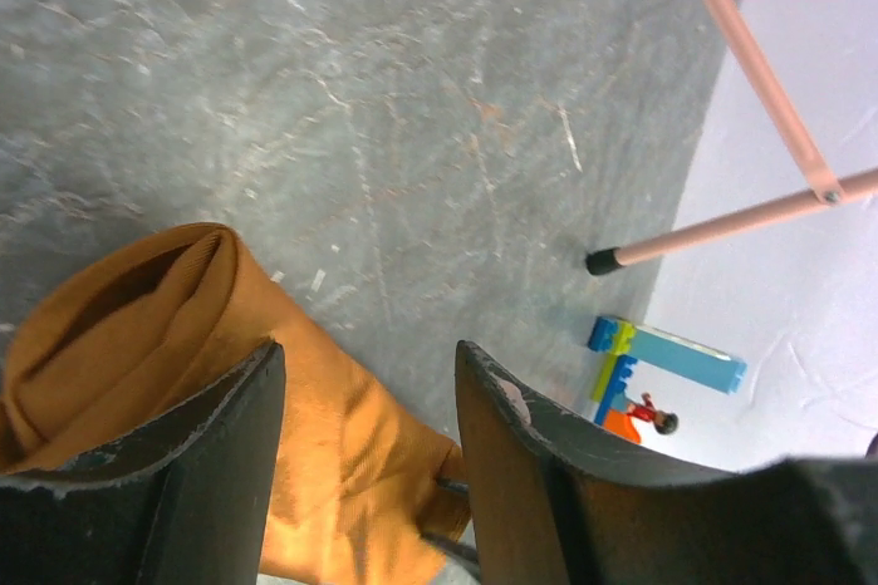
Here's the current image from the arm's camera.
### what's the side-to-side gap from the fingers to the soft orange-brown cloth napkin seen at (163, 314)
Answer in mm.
48 millimeters left

